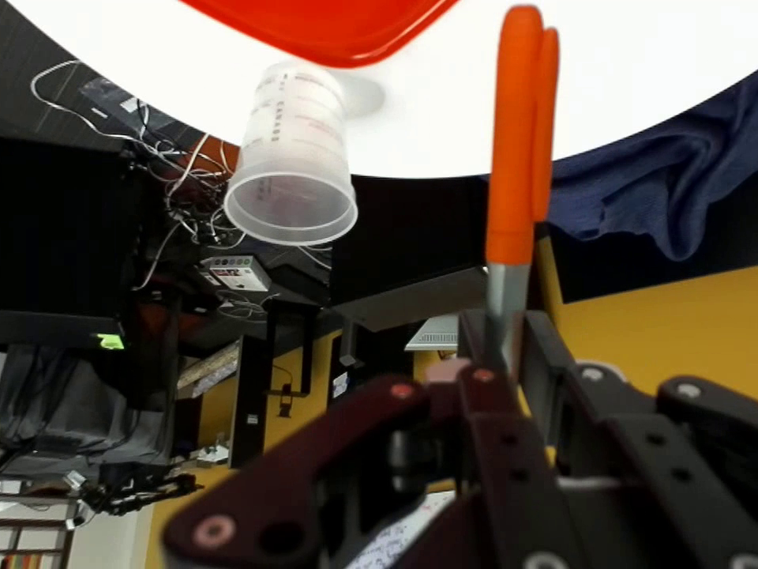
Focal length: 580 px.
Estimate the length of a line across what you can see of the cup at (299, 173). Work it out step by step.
Real size ≈ 13.5 cm
Endpoints: (279, 244), (329, 70)
Size in the image = √((329 − 279)² + (244 − 70)²) = 181 px
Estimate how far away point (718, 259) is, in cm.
128.7
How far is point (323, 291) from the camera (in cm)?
254.8
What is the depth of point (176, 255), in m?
2.129
